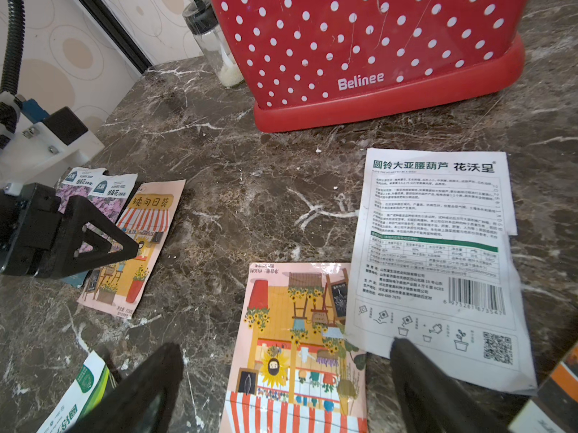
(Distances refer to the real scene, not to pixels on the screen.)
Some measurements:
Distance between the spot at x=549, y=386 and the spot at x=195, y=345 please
24.9 centimetres

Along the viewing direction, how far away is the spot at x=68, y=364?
27.0 centimetres

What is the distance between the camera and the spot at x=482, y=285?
17.0 centimetres

